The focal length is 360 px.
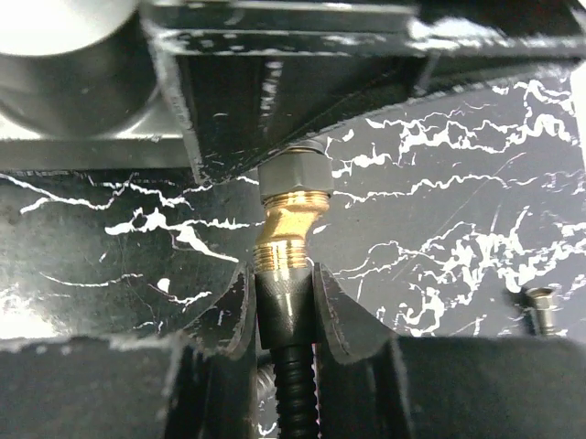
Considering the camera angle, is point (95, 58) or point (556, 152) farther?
point (556, 152)

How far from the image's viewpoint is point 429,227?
0.897 ft

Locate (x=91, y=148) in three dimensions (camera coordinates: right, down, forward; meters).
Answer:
(-0.072, -0.026, 0.124)

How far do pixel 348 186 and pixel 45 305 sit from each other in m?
0.17

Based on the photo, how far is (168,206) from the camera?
0.17 metres

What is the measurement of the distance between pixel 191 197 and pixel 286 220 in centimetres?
7.6

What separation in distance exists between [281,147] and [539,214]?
1.153 ft

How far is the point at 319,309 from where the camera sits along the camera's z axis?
9.5 centimetres

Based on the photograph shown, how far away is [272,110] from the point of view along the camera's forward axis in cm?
9.9

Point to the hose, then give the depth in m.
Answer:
(291, 385), 0.109 m

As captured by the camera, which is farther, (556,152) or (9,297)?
(556,152)

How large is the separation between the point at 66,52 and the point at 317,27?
2.20 inches

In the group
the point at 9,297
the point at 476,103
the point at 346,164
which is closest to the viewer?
the point at 9,297

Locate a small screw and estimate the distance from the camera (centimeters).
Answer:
(540, 310), 32.2 centimeters

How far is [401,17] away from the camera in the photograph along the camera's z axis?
2.61 inches

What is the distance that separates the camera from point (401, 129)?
270 mm

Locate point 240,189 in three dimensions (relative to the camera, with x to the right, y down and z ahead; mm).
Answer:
(-31, -18, 196)

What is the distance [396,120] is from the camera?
0.878 feet

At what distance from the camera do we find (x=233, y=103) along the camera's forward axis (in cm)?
9.3
